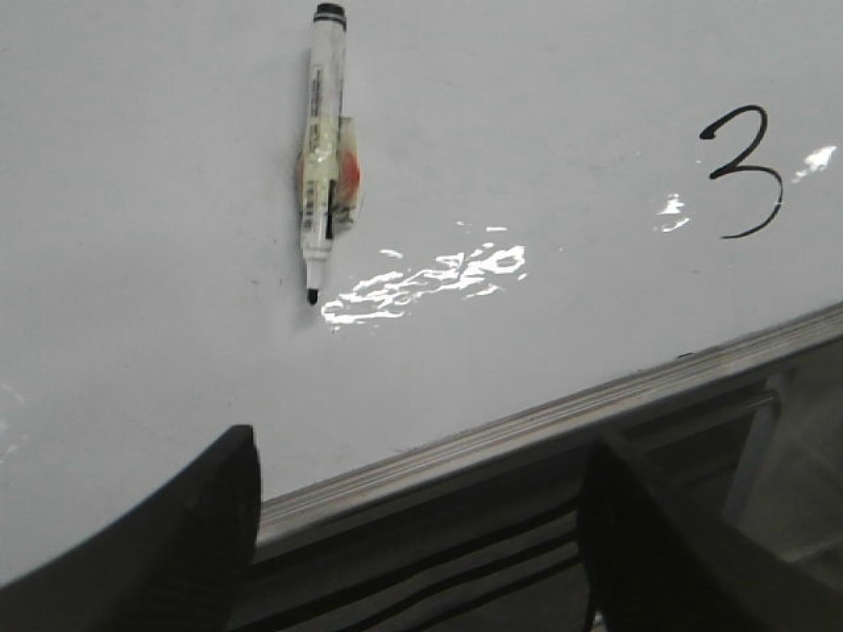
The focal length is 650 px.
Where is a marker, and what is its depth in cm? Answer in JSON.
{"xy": [320, 152], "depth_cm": 28.8}
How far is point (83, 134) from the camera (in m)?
0.29
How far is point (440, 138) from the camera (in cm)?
32.4
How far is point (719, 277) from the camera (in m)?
0.36
